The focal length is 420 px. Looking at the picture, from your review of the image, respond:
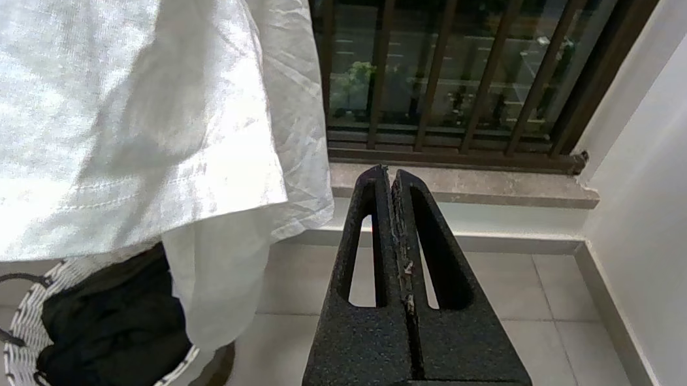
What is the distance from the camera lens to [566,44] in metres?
1.011

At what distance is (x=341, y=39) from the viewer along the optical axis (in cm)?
97.6

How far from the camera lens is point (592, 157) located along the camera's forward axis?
44.33 inches

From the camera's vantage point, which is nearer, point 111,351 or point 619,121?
point 111,351

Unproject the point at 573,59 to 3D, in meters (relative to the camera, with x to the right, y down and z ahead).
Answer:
(0.580, -0.336, 1.039)

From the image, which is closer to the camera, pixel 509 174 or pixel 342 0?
pixel 342 0

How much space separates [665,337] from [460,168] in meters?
0.637

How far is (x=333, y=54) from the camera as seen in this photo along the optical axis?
39.41 inches

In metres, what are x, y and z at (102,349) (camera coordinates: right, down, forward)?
(-0.428, 0.278, 0.747)

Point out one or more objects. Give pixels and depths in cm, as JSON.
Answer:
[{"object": "white patterned laundry basket", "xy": [27, 349], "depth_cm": 77.1}]

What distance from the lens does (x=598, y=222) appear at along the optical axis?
1217 millimetres

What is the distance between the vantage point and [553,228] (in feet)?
4.173

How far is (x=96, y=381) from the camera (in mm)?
742

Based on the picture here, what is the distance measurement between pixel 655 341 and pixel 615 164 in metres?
0.450

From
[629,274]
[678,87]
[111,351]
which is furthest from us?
[629,274]

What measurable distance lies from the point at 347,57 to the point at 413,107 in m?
0.244

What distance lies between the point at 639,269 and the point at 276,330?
96.4cm

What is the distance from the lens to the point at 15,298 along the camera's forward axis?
114.1cm
